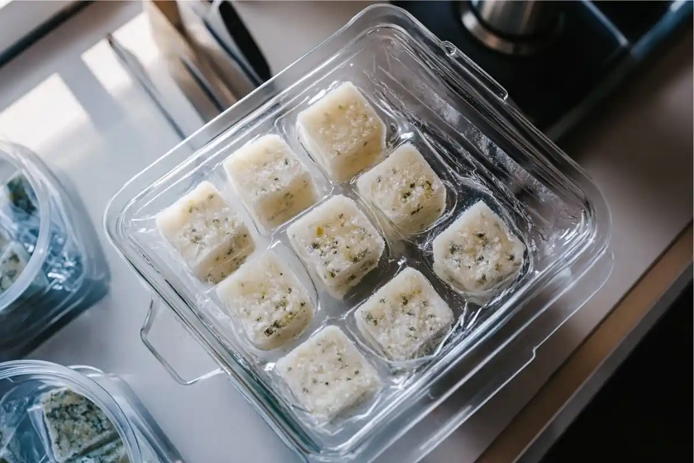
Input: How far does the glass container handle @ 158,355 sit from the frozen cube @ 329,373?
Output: 9.0 cm
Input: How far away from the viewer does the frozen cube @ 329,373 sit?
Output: 47.9 cm
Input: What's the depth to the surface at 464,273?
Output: 50.4 cm
